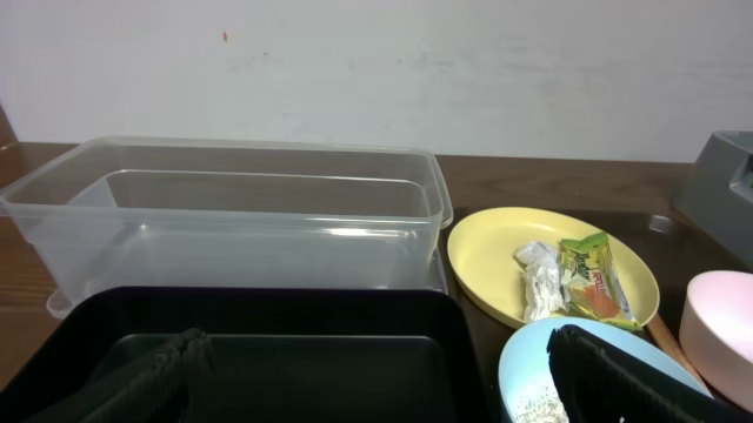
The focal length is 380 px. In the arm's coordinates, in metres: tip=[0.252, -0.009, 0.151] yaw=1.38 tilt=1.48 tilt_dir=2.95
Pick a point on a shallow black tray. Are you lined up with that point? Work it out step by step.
Shallow black tray: pixel (333, 356)
Going straight down, the gripper lands: below the picture
Offset right in the picture ≈ -0.023 m
Offset up in the picture ≈ 0.121 m
Picture right, in the arm's axes = (cos(yaw), sin(yaw)) = (cos(1.38), sin(1.38)) = (0.190, 0.982)
Picture up, in the arm's axes = (-sin(yaw), cos(yaw)) = (-0.982, 0.190)
Move = offset right · picture right + offset up · picture up = -0.023 · (0.190, 0.982) + 0.121 · (-0.982, 0.190) = (-0.123, 0.000) m
New position = tip + move = (0.252, -0.009) + (-0.123, 0.000) = (0.129, -0.009) m
Distance to move = √((-0.123)² + 0.000²) = 0.123 m
Lined up (within 0.02 m)? 0.123 ≥ 0.02, so no
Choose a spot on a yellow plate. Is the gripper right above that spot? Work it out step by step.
Yellow plate: pixel (487, 235)
Going straight down, the gripper lands: below the picture
Offset right in the picture ≈ 0.125 m
Offset up in the picture ≈ 0.275 m
Picture right, in the arm's axes = (cos(yaw), sin(yaw)) = (cos(1.38), sin(1.38)) = (0.190, 0.982)
Picture up, in the arm's axes = (-sin(yaw), cos(yaw)) = (-0.982, 0.190)
Move = offset right · picture right + offset up · picture up = 0.125 · (0.190, 0.982) + 0.275 · (-0.982, 0.190) = (-0.246, 0.175) m
New position = tip + move = (0.252, -0.009) + (-0.246, 0.175) = (0.006, 0.166) m
Distance to move = √((-0.246)² + 0.175²) = 0.302 m
Lined up (within 0.02 m)? 0.302 ≥ 0.02, so no
